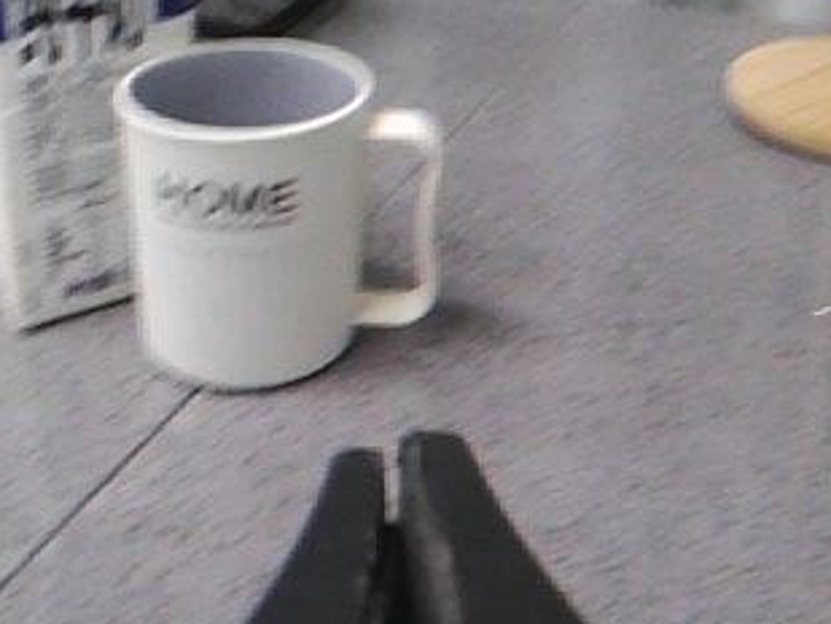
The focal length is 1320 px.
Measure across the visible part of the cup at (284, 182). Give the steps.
Actual size: about 11.6 cm
Edge pixels: (269, 41), (306, 375)
Size in pixels = sqrt((306 - 269)^2 + (375 - 41)^2) = 336 px
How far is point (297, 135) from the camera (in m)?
0.41
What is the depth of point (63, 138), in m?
0.46
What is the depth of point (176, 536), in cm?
38.5
